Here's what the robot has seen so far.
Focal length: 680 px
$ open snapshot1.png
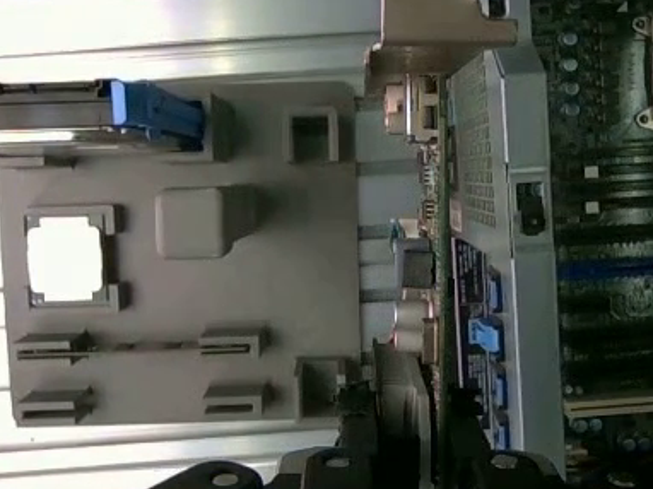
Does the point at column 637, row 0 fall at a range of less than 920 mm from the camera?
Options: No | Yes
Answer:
Yes
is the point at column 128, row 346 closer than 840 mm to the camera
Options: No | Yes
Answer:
Yes
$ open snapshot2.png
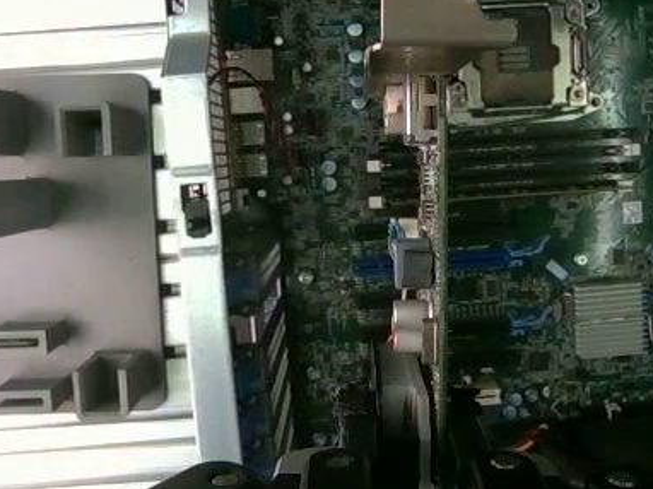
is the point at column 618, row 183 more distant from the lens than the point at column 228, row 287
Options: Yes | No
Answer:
Yes
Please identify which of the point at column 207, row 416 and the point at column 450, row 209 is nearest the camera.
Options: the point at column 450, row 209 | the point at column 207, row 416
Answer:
the point at column 207, row 416
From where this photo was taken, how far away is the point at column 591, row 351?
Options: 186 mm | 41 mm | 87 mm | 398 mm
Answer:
398 mm
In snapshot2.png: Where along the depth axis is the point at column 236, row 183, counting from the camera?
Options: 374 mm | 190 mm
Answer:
374 mm
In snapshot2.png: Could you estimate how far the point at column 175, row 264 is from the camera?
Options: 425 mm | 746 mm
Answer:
425 mm
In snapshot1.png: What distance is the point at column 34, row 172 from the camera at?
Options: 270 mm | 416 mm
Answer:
416 mm
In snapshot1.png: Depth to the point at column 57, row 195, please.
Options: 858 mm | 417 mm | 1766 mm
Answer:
417 mm
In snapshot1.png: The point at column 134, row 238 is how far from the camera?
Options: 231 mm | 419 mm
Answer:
419 mm
